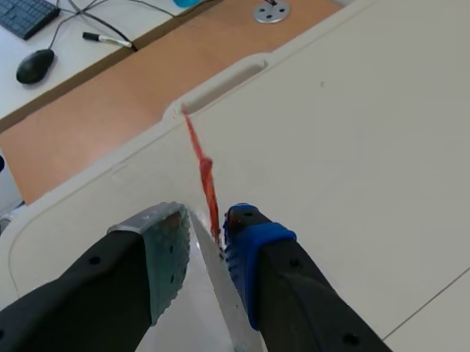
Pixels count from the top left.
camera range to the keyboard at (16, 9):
0.961 m
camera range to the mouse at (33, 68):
0.805 m
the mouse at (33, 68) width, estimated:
0.057 m
